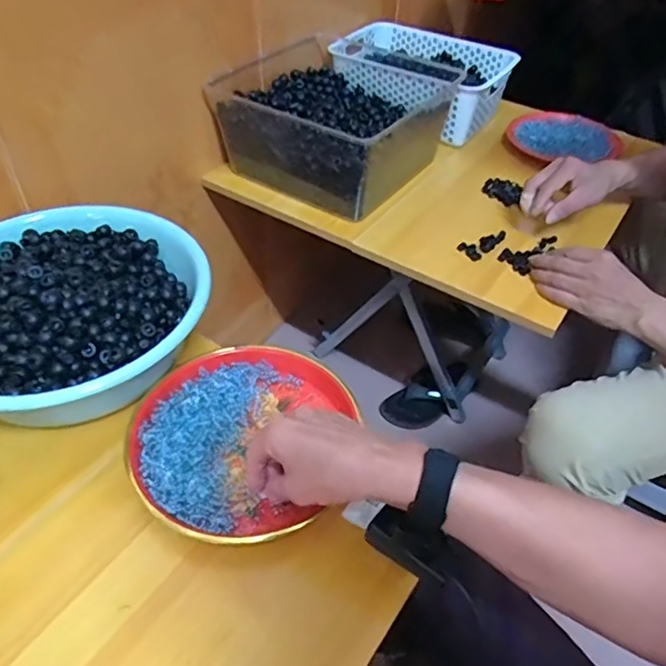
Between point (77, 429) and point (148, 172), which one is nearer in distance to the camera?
point (77, 429)

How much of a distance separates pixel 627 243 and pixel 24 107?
893 millimetres

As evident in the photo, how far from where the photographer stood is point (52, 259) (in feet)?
2.028

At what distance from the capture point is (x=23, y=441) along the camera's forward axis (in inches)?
22.21

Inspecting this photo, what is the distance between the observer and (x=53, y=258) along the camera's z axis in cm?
61.7

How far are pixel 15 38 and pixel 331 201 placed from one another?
1.393 ft

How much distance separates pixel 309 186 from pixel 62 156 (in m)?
0.332

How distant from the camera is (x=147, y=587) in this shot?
1.558 feet

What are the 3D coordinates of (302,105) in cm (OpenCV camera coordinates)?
(-4.8, -36.2, 91.5)

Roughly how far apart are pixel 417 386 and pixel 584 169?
1.810 ft

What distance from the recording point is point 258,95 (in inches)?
35.30

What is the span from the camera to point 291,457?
0.444 metres

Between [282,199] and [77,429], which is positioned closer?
[77,429]

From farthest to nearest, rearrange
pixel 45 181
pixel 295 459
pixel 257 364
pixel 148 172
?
pixel 148 172 → pixel 45 181 → pixel 257 364 → pixel 295 459

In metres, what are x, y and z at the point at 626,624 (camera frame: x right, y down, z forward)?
(0.191, 0.190, 0.375)

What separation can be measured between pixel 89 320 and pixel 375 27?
80.0cm

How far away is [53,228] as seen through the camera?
2.176 feet

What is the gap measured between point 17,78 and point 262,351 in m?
0.389

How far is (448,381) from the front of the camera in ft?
3.669

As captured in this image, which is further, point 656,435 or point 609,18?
point 609,18

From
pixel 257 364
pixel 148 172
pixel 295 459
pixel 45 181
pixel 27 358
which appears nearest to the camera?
pixel 295 459

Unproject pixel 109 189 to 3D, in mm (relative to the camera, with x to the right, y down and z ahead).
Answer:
(-293, -188, 755)

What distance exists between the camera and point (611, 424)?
0.645 metres
